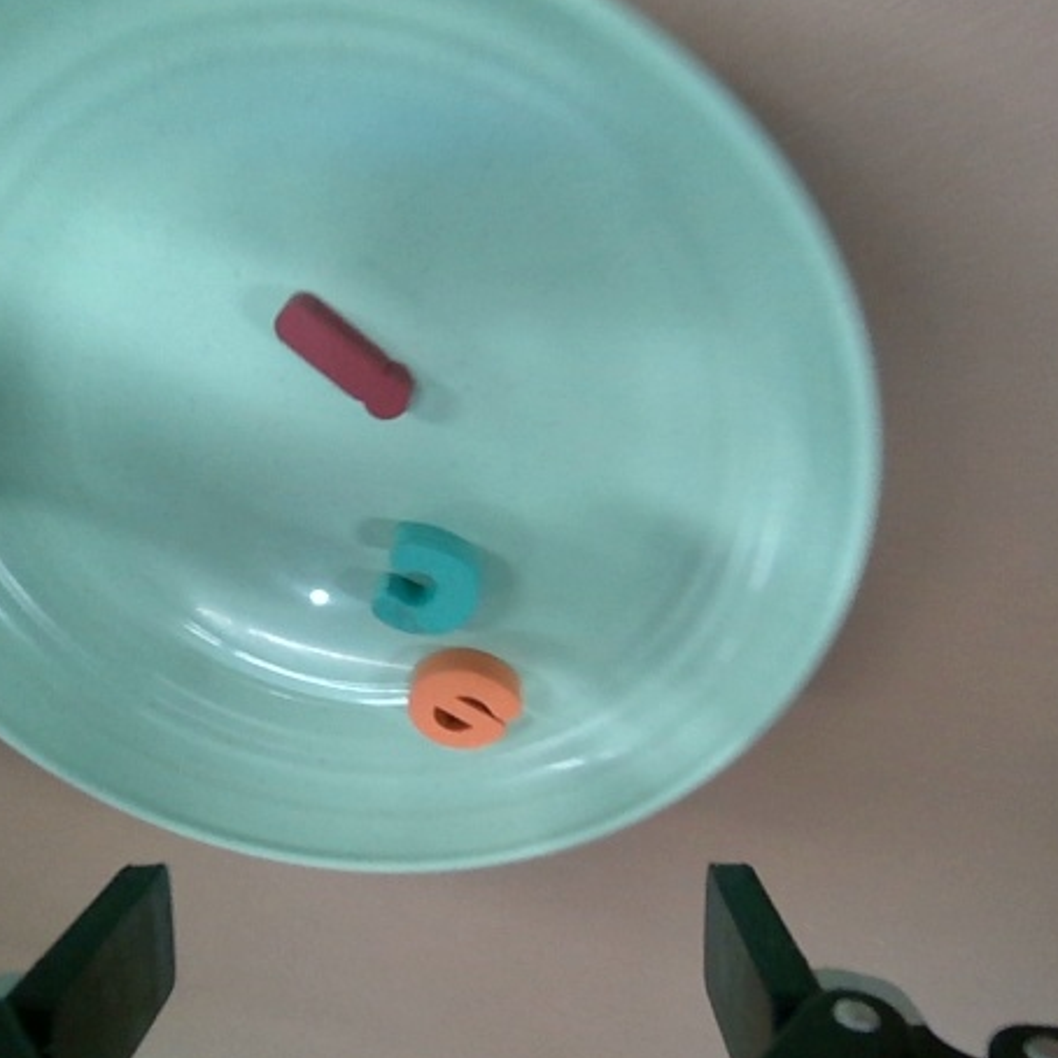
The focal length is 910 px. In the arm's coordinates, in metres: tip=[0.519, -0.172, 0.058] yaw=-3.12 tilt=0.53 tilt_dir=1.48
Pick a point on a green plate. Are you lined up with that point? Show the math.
Green plate: pixel (64, 182)
Going straight down, the gripper lands at: (465, 682)
Gap right in the image ~ -0.065 m
Gap up in the image ~ 0.109 m
Image right, in the arm's axes = (cos(yaw), sin(yaw)) = (cos(-3.12), sin(-3.12)) = (-1.000, -0.022)
Image up, in the arm's axes = (-sin(yaw), cos(yaw)) = (0.022, -1.000)
Move = gap right * image right + gap up * image up = -0.065 * (-1.000, -0.022) + 0.109 * (0.022, -1.000) = (0.067, -0.108) m
Goal = tip + move = (0.519, -0.172) + (0.067, -0.108) = (0.586, -0.280) m
Distance to move = sqrt(0.067**2 + (-0.108)**2) = 0.127 m
Lined up (within 0.02 m)? 0.127 >= 0.02, so no
